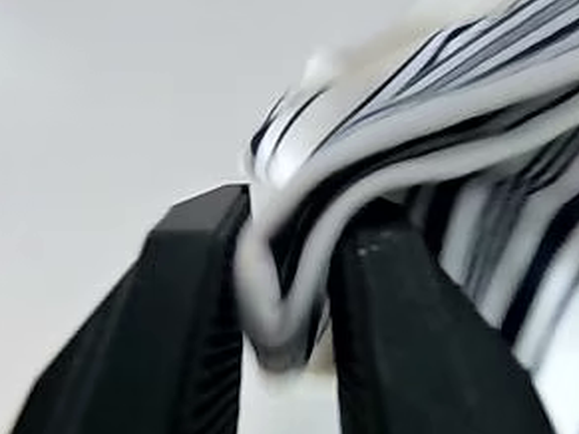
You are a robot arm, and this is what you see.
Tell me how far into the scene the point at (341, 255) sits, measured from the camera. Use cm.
7.5 centimeters.
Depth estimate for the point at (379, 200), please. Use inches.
3.4 inches.
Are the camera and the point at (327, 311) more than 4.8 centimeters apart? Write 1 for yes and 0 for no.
1
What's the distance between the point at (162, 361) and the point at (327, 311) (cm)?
2.6 centimeters.
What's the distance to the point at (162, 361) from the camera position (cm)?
6.1 centimeters.
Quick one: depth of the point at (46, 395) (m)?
0.062 meters.
